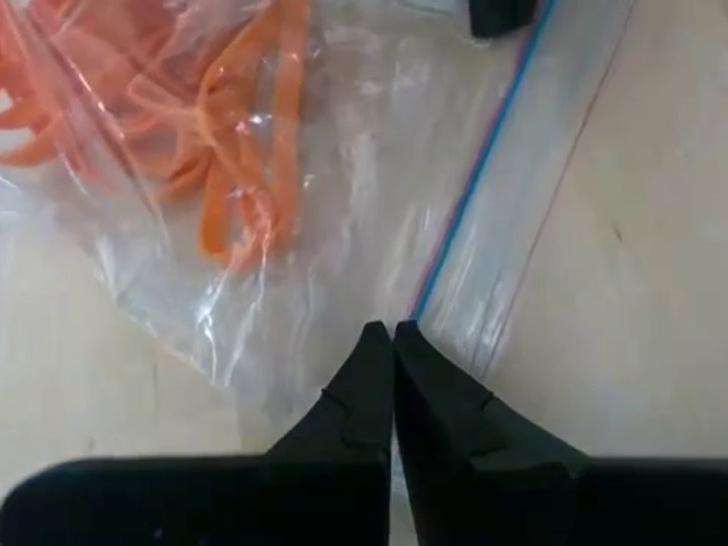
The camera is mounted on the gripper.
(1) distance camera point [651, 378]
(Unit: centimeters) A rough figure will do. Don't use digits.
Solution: eleven centimetres
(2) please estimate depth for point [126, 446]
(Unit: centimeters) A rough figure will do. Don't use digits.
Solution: eleven centimetres
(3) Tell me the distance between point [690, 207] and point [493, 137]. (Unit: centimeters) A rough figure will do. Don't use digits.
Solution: five centimetres
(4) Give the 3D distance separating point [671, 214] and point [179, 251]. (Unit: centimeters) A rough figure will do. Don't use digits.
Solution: twelve centimetres
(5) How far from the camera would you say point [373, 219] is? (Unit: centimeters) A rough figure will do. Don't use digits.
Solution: twelve centimetres
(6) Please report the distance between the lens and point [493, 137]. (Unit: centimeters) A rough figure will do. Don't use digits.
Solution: twelve centimetres
